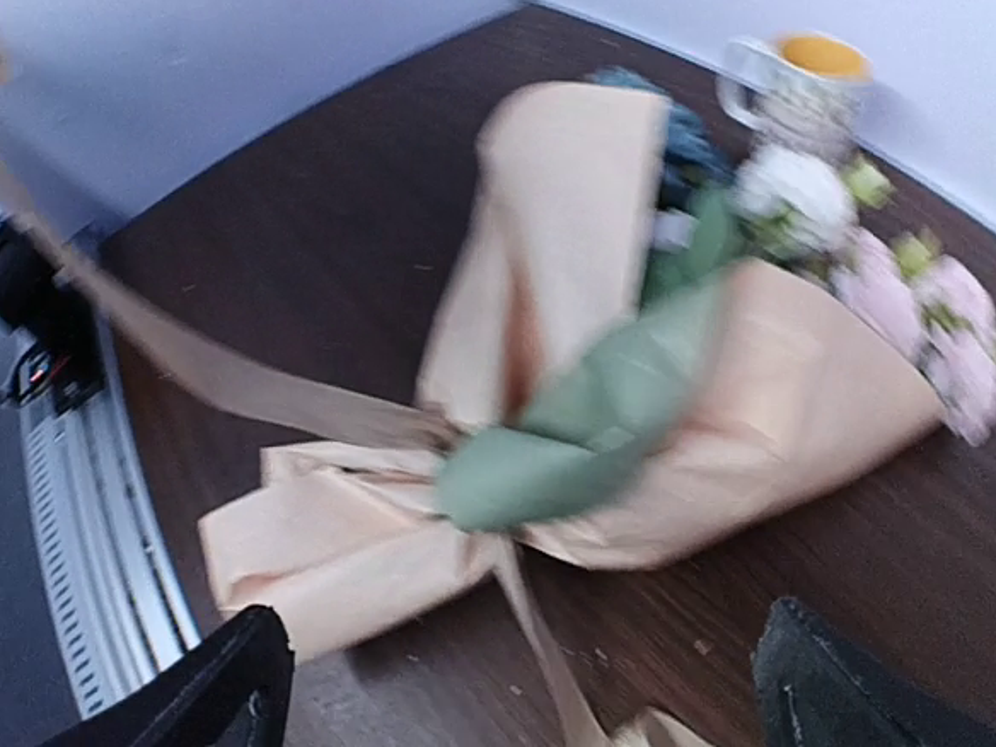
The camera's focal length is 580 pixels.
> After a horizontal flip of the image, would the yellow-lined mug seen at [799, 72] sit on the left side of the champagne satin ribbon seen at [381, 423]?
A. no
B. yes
B
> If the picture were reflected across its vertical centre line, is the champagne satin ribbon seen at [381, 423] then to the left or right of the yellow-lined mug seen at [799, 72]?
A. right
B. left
A
